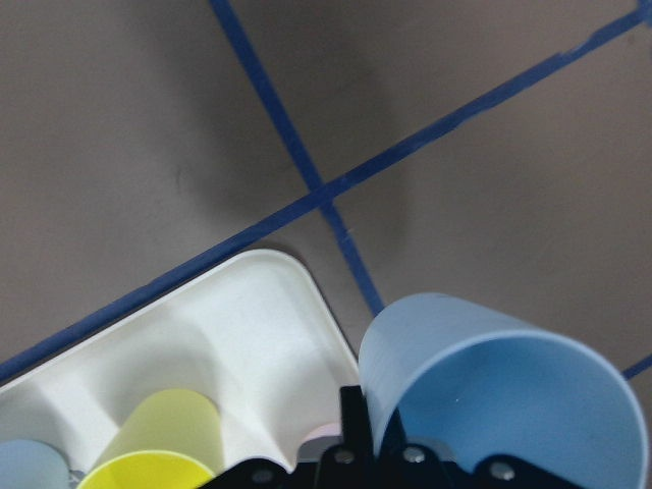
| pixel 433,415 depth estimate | 19.6cm |
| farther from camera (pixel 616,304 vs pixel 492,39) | pixel 616,304 |
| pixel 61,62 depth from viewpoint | 26.1cm |
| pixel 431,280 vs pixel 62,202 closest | pixel 62,202 |
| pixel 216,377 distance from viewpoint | 31.0cm |
